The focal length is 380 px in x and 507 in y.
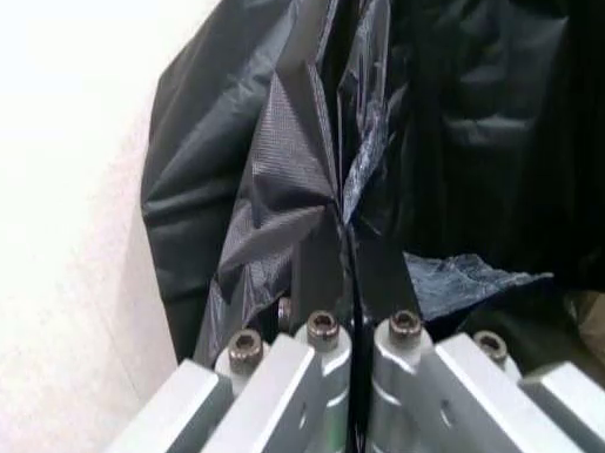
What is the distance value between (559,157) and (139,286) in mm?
252

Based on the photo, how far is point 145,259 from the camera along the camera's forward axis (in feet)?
0.798

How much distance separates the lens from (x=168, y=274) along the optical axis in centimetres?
17.6

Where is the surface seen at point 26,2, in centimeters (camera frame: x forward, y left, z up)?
(17.8, 13.0, 7.9)

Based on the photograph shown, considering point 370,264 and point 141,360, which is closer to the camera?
point 370,264

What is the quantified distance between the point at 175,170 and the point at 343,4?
3.58 inches

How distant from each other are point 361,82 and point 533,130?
114 millimetres

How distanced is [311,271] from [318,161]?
30 millimetres

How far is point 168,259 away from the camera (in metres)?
0.175

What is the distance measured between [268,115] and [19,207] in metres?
0.172

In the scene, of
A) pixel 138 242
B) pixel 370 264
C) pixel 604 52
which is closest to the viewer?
pixel 370 264

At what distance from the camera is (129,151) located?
21.6 centimetres

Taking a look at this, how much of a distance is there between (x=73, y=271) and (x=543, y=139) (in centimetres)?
27.2

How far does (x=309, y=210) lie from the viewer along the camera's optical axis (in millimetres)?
125

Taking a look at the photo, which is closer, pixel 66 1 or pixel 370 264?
pixel 370 264

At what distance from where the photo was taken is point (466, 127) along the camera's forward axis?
0.629 feet

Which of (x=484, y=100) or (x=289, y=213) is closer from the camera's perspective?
(x=289, y=213)

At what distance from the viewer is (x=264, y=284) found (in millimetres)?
124

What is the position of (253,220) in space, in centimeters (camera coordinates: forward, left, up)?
(13.1, 1.7, 0.2)

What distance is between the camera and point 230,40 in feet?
0.568

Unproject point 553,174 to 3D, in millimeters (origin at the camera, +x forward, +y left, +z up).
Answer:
(196, -131, 20)

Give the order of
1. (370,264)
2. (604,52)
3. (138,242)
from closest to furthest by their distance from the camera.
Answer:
1. (370,264)
2. (604,52)
3. (138,242)

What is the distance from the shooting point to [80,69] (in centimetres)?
19.4
